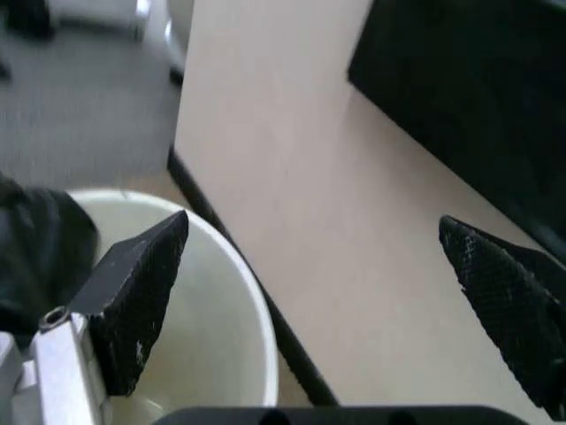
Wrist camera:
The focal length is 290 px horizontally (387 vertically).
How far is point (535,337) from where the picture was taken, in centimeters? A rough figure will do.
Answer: about 8 centimeters
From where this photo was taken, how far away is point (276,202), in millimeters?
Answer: about 530 millimeters
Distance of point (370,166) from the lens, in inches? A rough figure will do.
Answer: about 16 inches
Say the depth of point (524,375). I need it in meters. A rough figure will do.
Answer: about 0.08 meters
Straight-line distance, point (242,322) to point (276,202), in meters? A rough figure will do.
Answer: about 0.26 meters
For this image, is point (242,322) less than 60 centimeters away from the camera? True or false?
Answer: true
